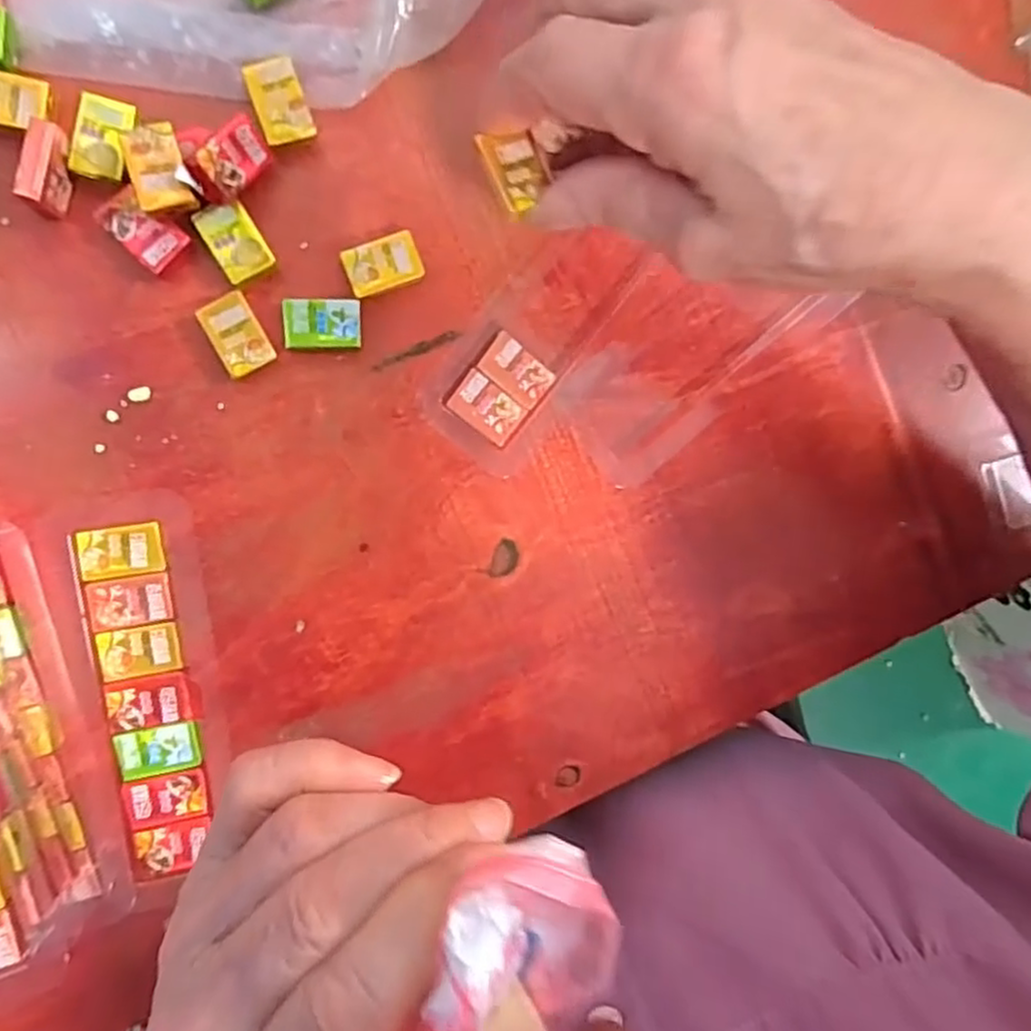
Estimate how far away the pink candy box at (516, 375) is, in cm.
25.4
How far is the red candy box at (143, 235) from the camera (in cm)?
22.8
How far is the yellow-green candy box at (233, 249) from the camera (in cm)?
23.4
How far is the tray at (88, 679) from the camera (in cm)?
23.7
